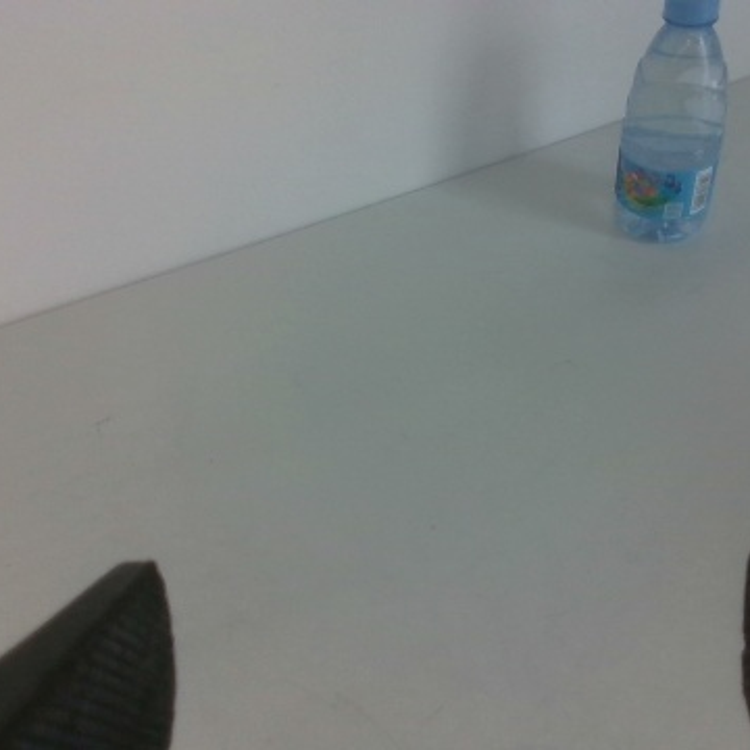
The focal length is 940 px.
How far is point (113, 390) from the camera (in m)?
0.571
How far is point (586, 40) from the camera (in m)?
0.684
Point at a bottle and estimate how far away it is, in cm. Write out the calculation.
Pixel: (676, 101)
Endpoints: (627, 112), (721, 127)
Apparent size = √((721 - 627)² + (127 - 112)²) = 95 px
Actual size ≈ 5.9 cm
Depth = focal length × actual size / apparent size = 940 × 5.9 / 95 = 58.4 cm
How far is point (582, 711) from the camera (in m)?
0.413
